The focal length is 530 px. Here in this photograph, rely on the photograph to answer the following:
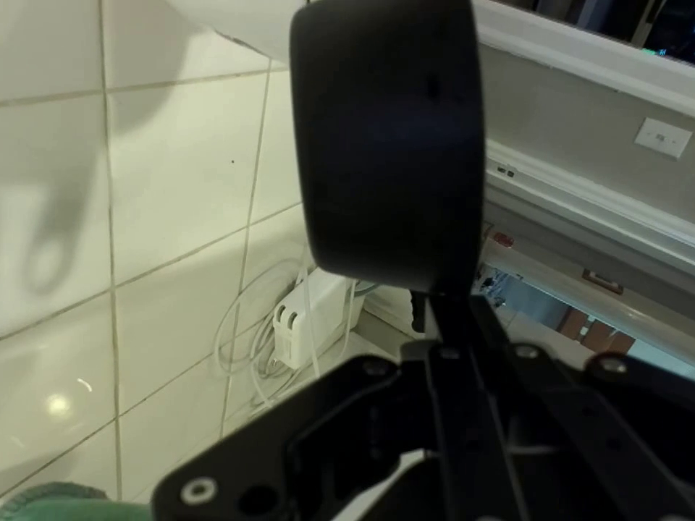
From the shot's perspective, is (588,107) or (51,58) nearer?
(51,58)

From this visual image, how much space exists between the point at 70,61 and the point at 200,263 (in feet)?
0.56

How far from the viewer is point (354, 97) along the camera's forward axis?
11.5 centimetres

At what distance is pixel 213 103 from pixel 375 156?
0.22 m

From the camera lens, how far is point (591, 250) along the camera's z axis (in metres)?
1.43

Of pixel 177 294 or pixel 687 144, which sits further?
pixel 687 144

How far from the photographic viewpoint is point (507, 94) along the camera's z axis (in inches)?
56.99

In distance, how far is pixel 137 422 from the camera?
406 millimetres

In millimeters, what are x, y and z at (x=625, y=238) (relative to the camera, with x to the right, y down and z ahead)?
(730, -58, 1373)

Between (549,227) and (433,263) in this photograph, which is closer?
(433,263)

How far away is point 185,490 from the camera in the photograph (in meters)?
0.09

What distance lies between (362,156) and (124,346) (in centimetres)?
28.6

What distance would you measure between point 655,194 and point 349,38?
59.39 inches

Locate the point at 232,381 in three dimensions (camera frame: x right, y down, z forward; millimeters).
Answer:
(-109, 116, 511)

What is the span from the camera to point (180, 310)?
1.261 feet

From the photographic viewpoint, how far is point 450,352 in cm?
12.6

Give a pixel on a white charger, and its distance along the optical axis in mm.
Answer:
(326, 304), 522 mm

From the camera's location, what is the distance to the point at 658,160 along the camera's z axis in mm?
1335
